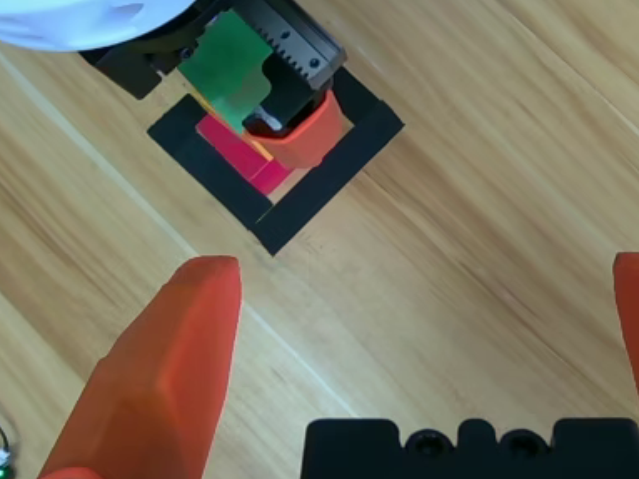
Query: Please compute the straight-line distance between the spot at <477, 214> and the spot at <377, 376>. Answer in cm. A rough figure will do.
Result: 10 cm
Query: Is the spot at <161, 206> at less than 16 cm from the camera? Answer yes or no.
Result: no
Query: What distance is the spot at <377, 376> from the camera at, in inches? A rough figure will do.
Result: 14 in
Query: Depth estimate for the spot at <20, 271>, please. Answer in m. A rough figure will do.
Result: 0.38 m
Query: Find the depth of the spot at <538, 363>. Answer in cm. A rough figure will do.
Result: 33 cm
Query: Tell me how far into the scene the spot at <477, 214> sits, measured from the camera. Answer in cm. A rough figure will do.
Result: 35 cm
